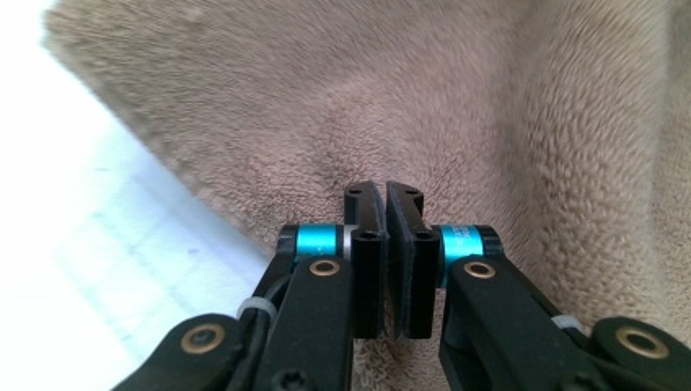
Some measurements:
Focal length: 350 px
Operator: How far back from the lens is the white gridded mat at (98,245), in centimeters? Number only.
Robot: 13
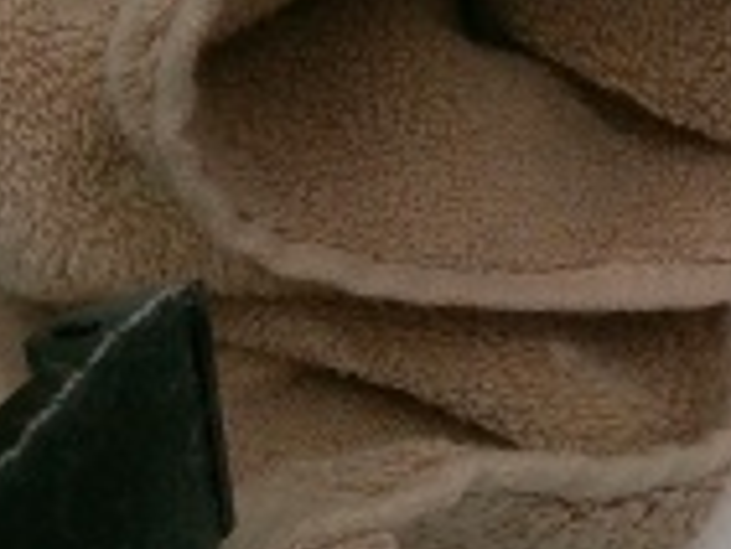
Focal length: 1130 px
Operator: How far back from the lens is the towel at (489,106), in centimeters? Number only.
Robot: 17
